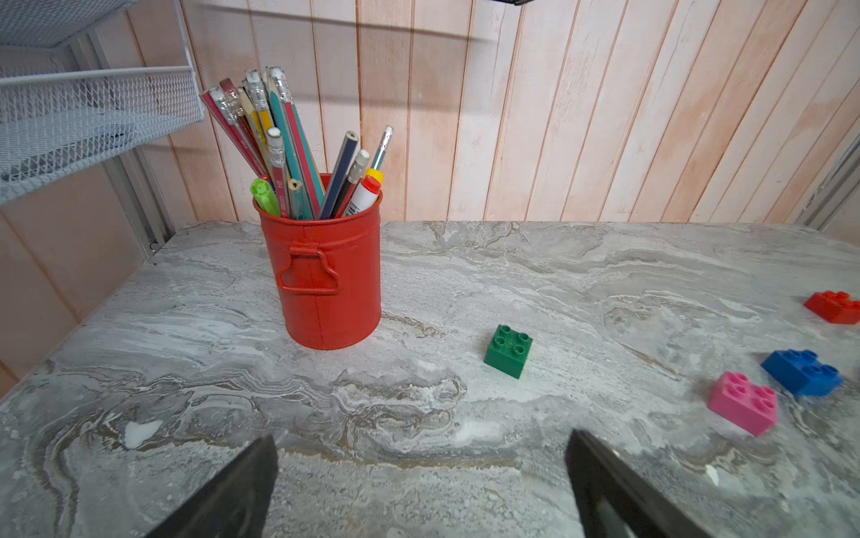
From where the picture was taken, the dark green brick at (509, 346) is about 25.6 cm away.
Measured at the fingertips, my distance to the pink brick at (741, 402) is 28.1 cm.
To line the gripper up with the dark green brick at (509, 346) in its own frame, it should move 7.4 cm to the right and 7.8 cm down.
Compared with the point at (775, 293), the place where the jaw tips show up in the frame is lower.
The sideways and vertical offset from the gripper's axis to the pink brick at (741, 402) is 24.4 cm to the right and 9.6 cm down.
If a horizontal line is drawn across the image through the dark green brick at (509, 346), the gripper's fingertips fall below it.
